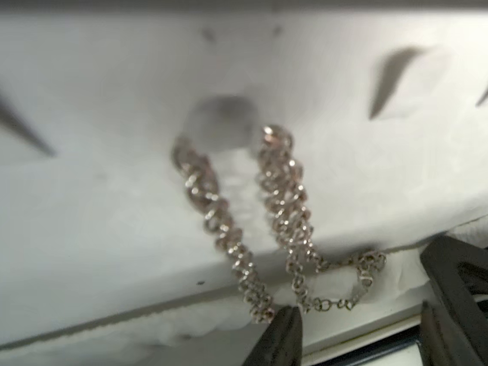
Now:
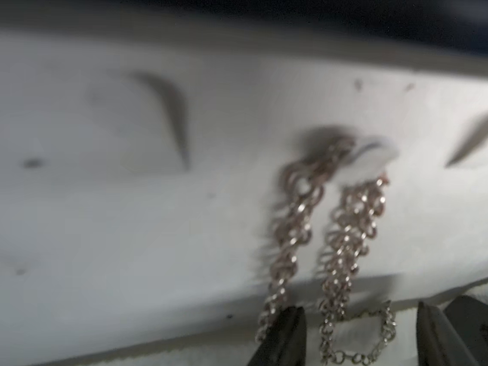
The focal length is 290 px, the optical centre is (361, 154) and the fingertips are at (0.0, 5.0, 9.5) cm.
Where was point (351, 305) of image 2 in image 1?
[326, 259]
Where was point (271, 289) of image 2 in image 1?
[230, 256]
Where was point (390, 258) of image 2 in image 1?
[351, 215]
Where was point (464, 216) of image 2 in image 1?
[420, 167]
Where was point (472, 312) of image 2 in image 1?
[450, 252]
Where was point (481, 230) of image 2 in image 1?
[446, 178]
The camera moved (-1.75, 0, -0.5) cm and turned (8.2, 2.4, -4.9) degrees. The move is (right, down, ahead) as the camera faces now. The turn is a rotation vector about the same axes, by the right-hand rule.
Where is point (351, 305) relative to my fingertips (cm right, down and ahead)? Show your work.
In image 1: (326, 259)
Lens distortion: small
With the camera's turn undone = (326, 259) rotated by (-8.2, -2.4, 4.9) degrees = (300, 305)
Shift in x = 300 - 351 = -51 px
Pixels from centre = 300 - 361 = -61 px
Depth = (focal length * move right - pixels from centre * move ahead) / shift = (290 * (-1.75) - (-61) * (-0.5)) / (-51) = (-507.5 - 30.5) / (-51) = -538 / (-51) = 10.5 cm
Right of the camera ~ -0.3 cm
Down from the camera ~ 5.2 cm
Offset = (right, down, depth) - fingertips = (-0.3, 5.2, 10.5) - (0.0, 5.0, 9.5) = (-0.3, 0.2, 1.0) cm
Between the fingers? maybe
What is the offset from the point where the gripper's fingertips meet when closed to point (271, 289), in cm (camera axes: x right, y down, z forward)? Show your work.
In image 1: (230, 256)
Lens distortion: small
With the camera's turn undone = (230, 256) rotated by (-8.2, -2.4, 4.9) degrees = (195, 295)
Shift in x = 195 - 271 = -76 px
Pixels from centre = 195 - 361 = -166 px
Depth = (focal length * move right - pixels from centre * move ahead) / shift = (290 * (-1.75) - (-166) * (-0.5)) / (-76) = (-507.5 - 83) / (-76) = -590.5 / (-76) = 7.8 cm
Right of the camera ~ -2.4 cm
Down from the camera ~ 3.4 cm
Offset = (right, down, depth) - fingertips = (-2.4, 3.4, 7.8) - (0.0, 5.0, 9.5) = (-2.4, -1.6, -1.7) cm
Between the fingers? no
